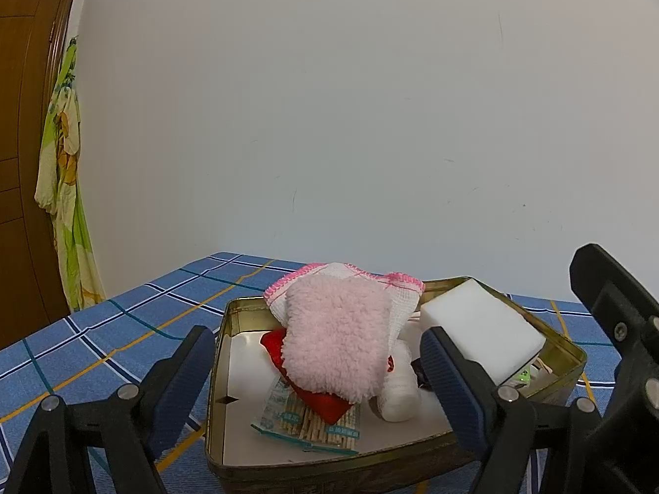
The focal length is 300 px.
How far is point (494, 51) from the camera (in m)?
0.309
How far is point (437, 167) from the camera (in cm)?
40.1
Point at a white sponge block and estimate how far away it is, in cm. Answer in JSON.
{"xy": [489, 333], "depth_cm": 18.9}
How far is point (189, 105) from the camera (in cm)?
56.0
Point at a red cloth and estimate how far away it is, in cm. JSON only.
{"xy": [330, 407], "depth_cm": 18.6}
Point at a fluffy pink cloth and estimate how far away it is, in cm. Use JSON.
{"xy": [336, 349], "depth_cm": 17.7}
